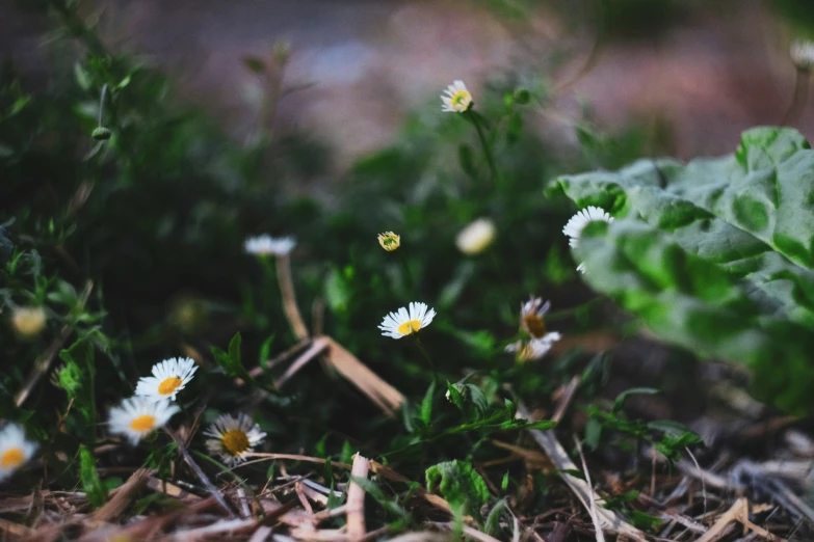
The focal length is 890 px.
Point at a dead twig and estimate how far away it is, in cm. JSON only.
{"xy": [578, 483], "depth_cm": 31.8}
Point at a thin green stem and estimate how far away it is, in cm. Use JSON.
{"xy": [483, 144], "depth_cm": 35.6}
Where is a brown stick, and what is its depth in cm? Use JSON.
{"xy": [200, 471], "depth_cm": 30.0}
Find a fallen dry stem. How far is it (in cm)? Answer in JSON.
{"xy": [357, 499], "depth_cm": 29.2}
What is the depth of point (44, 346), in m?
0.333
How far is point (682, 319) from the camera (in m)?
0.261
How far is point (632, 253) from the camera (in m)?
0.275
